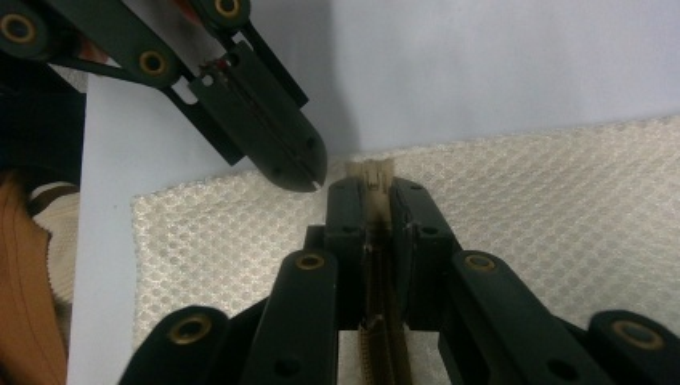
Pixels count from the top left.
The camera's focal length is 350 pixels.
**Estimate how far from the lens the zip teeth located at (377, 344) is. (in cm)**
8.7 centimeters from the camera.

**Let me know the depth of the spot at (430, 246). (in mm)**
I'd estimate 69 millimeters.

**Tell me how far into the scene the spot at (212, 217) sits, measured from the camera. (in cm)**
Maybe 12.1 centimeters.

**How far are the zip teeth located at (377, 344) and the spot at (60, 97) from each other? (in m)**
It's about 0.337 meters.

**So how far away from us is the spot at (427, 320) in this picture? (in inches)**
Close to 2.9 inches.

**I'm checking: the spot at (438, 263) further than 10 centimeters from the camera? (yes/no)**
No

